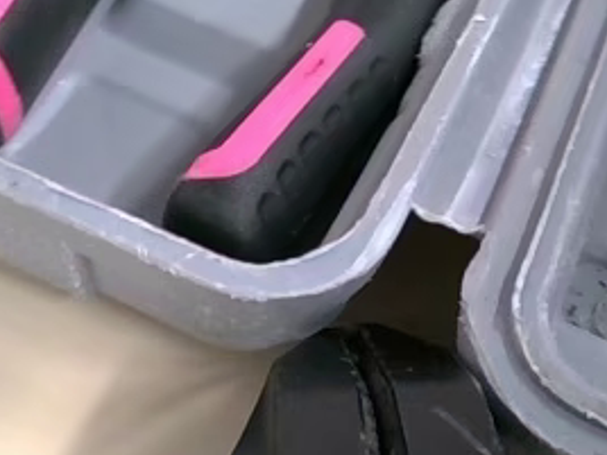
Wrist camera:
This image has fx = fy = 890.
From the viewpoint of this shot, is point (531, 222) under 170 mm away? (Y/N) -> Y
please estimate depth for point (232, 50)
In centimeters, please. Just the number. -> 11.2
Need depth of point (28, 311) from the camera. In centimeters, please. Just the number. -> 10.2
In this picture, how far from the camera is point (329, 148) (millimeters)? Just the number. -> 92
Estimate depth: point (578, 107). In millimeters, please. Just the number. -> 90
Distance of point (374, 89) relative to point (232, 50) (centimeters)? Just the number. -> 2.3
